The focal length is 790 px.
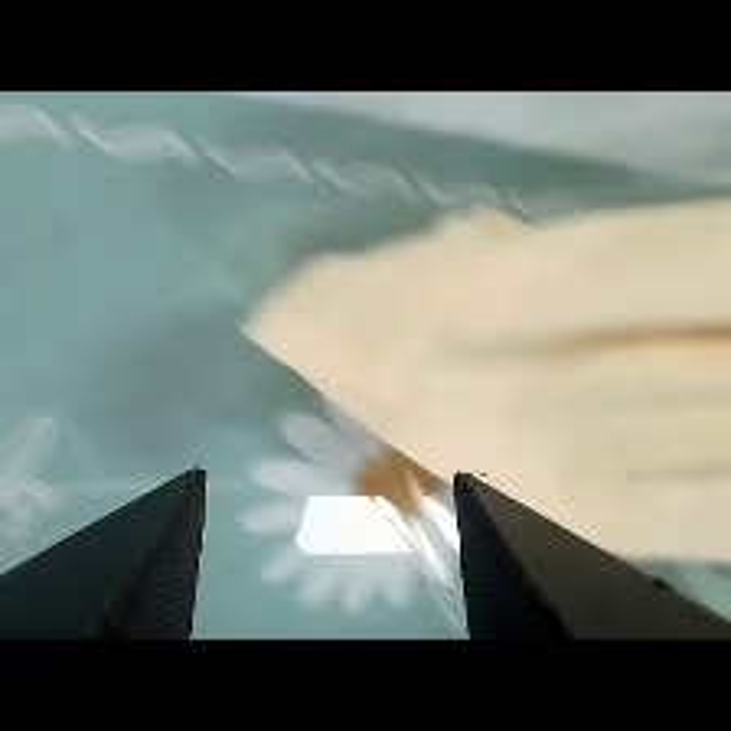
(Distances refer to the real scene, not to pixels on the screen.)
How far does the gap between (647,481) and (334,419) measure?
0.15m

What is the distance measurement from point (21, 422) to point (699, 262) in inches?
9.83

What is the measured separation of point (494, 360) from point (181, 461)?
11.8 cm

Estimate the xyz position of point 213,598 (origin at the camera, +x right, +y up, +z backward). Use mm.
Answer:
(-46, -81, -287)

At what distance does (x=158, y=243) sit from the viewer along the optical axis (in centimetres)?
22.8

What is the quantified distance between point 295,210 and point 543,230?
9.0cm

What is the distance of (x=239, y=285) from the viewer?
242 millimetres

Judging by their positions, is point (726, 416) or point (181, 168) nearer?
point (181, 168)

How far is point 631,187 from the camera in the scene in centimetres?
27.6

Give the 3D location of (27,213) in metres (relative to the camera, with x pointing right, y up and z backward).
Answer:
(-0.085, 0.045, -0.214)

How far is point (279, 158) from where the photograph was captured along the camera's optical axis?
0.23 metres

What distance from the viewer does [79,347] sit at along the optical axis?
23.3cm

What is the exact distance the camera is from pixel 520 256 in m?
0.27

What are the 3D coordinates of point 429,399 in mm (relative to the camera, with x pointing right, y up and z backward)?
(32, -8, -284)

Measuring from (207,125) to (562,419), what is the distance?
176mm

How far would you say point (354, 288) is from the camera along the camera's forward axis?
0.26 m

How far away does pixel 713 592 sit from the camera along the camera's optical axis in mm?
402

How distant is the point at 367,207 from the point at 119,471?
116 mm

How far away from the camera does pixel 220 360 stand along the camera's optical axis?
0.820ft
